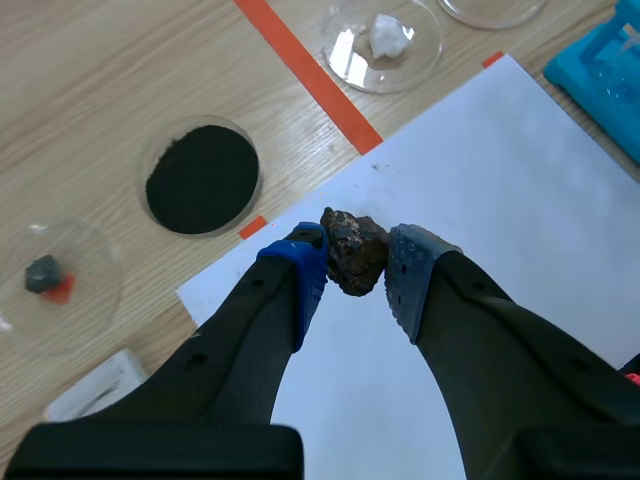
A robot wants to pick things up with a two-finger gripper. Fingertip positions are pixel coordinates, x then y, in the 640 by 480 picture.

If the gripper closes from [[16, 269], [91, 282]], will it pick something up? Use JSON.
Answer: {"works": true}

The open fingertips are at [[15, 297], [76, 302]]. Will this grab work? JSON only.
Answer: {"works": false, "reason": "slips"}

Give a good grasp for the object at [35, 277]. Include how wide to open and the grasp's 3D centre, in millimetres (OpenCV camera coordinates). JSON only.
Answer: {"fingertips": [[37, 257], [69, 293]], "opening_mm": 37, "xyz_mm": [-185, 19, 266]}

